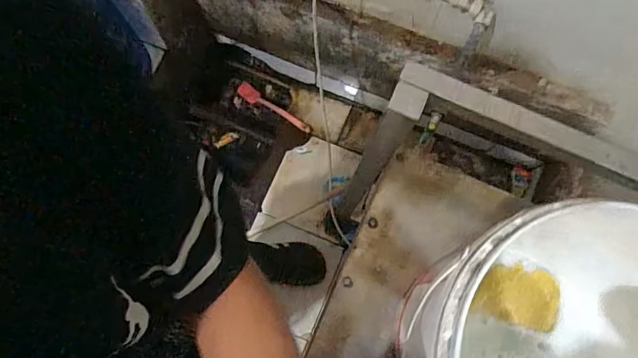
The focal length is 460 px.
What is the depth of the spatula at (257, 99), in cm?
161.9
